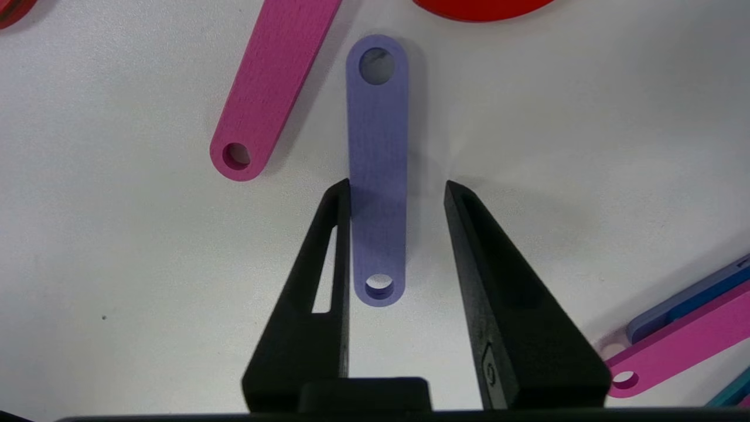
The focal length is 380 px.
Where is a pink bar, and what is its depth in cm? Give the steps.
Pixel: (293, 24)
Edge pixels: (239, 68), (297, 95)
Size in pixels = √((297 − 239)² + (95 − 68)²) = 64 px
Actual size ≈ 1.8 cm
Depth = focal length × actual size / size in pixels = 380 × 1.8 / 64 = 10.7 cm
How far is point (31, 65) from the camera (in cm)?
11.8
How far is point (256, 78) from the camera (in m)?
0.111
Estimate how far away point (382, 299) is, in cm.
13.5
